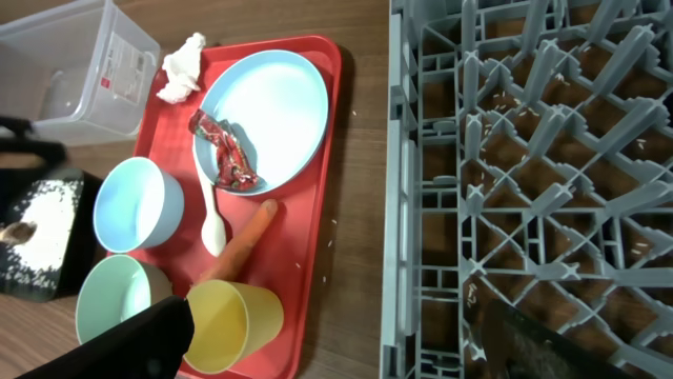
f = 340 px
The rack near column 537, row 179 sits 11.8 inches from the camera.
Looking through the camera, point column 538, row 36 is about 11.8 inches away.
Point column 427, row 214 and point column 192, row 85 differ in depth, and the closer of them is point column 427, row 214.
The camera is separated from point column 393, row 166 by 9.8 inches.
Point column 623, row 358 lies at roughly 9.8 inches from the camera.
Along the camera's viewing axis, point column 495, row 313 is 3.4 inches out.
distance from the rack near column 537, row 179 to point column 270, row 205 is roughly 10.4 inches
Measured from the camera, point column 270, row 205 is 14.9 inches away.
